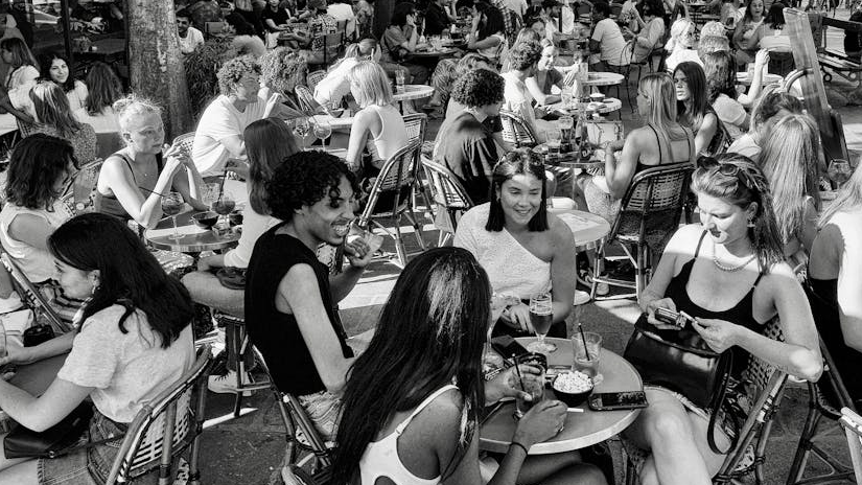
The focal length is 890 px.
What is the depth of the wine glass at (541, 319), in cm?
287.1
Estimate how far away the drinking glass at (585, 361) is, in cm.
285.9
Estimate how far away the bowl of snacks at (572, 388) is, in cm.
263.9
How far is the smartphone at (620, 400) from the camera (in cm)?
262.3
